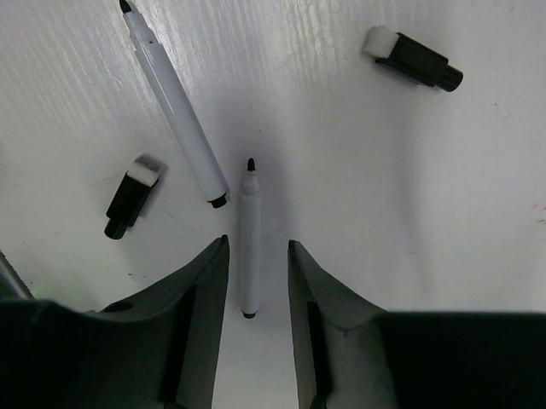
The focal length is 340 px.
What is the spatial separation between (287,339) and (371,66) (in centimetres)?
15.4

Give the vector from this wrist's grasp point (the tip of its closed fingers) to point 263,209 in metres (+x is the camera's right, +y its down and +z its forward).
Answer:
(0.002, -0.016, 0.013)

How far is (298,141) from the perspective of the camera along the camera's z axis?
0.15 meters

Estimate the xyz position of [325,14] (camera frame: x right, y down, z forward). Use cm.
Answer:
(2.1, -7.5, 12.9)

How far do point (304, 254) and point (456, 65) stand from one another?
0.338 feet

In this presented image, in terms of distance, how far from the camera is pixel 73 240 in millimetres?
163

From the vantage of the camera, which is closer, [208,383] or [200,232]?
[208,383]

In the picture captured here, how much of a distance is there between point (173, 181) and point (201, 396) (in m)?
0.09

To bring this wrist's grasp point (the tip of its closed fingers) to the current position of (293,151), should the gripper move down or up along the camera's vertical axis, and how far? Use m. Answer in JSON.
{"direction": "up", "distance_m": 0.043}

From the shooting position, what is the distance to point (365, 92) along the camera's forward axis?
0.14 m

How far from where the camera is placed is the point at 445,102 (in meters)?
0.15

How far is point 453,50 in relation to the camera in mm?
137

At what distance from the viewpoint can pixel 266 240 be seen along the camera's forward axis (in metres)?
0.17

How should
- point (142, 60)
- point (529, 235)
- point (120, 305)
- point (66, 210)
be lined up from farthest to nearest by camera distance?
point (529, 235), point (66, 210), point (142, 60), point (120, 305)

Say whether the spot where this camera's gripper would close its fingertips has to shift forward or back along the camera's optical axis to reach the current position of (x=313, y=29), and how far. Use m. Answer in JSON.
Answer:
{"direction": "back", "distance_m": 0.019}

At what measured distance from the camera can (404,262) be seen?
18.1cm

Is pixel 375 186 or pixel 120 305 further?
pixel 375 186

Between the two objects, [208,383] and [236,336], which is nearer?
[208,383]

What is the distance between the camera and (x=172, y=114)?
0.14 meters

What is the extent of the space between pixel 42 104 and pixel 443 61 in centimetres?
16.2

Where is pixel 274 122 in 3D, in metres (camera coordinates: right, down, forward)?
(0.001, -0.037, 0.145)

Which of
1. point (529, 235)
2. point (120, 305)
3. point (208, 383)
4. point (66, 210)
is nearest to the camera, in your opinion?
point (120, 305)

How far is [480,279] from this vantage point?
0.620 ft

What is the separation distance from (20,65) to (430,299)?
0.23 m

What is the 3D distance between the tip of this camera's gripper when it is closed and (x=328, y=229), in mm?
40

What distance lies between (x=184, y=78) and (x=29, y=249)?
11.5 cm

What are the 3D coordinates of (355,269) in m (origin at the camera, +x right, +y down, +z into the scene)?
(0.045, 0.034, 0.180)
